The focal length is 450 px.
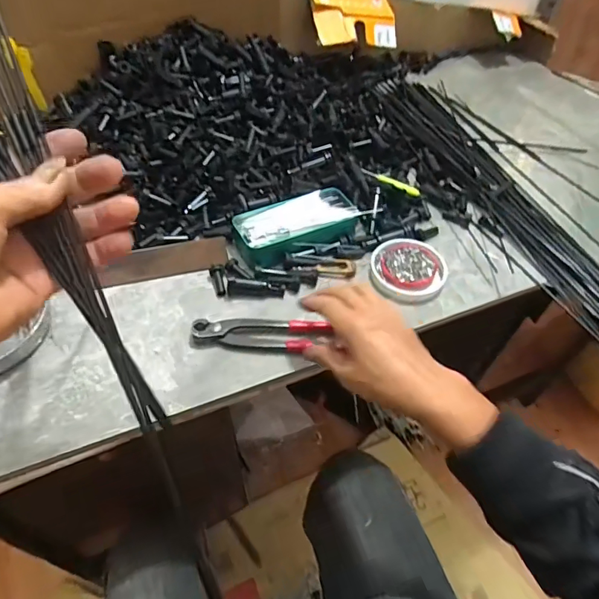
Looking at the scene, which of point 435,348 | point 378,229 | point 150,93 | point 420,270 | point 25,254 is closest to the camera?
point 25,254

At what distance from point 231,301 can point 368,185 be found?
274mm

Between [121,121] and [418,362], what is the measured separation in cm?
55.9

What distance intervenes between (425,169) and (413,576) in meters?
0.548

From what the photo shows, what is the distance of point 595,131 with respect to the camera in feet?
2.562

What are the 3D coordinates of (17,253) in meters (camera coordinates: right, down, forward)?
(-0.153, -0.025, 0.243)

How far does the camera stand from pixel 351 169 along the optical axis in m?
0.644

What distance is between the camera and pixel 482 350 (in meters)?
0.818

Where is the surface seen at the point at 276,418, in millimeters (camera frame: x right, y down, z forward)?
(-65, 331, 1244)

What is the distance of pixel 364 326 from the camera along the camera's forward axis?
379 mm

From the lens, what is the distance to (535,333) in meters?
1.425

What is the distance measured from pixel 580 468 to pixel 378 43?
80.2 cm

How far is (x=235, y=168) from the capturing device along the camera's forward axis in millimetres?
625

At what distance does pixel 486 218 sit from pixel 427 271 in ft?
0.509

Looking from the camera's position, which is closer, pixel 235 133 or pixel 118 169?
pixel 118 169

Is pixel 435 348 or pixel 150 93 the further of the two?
pixel 435 348

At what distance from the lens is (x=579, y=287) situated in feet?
1.797

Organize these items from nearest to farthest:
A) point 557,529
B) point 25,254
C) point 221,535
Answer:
point 25,254
point 557,529
point 221,535

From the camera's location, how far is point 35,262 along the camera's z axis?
250mm

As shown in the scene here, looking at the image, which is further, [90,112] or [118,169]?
[90,112]

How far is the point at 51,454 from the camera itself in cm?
40.1

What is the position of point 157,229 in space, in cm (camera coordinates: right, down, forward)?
(-18.0, -8.9, 57.0)

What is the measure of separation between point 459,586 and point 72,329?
1079 mm
